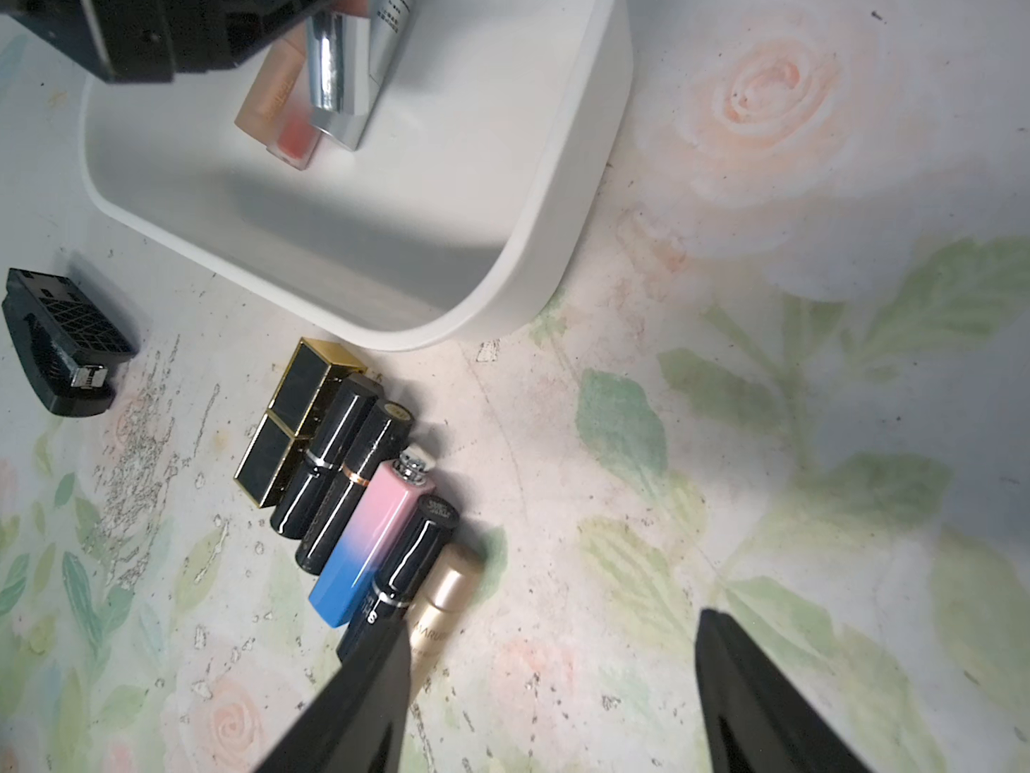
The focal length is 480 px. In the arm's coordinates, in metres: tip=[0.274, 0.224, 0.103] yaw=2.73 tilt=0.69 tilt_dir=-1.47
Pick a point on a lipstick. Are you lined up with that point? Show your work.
Lipstick: at (367, 524)
Where the gripper would land, going straight down: (634, 538)
Gap right in the picture ~ -0.109 m
Gap up in the picture ~ -0.001 m
Picture right, in the arm's axes = (cos(yaw), sin(yaw)) = (cos(2.73), sin(2.73)) = (-0.916, 0.400)
Picture up, in the arm's axes = (-sin(yaw), cos(yaw)) = (-0.400, -0.916)
Move = gap right * picture right + gap up * picture up = -0.109 * (-0.916, 0.400) + (-0.001) * (-0.400, -0.916) = (0.100, -0.043) m
Target = tip + move = (0.274, 0.224) + (0.100, -0.043) = (0.374, 0.181) m
Distance to move = sqrt(0.100**2 + (-0.043)**2) = 0.109 m
Lined up (within 0.02 m)? 0.109 >= 0.02, so no
